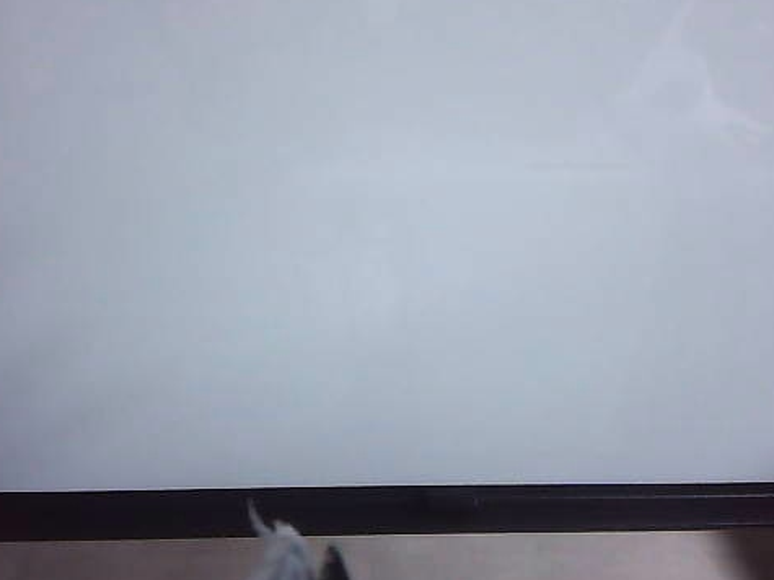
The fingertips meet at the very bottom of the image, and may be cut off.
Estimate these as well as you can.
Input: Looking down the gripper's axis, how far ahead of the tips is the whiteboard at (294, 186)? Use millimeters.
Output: roughly 298mm
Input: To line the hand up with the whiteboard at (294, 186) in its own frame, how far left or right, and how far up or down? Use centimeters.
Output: left by 4.0cm; down by 6.6cm
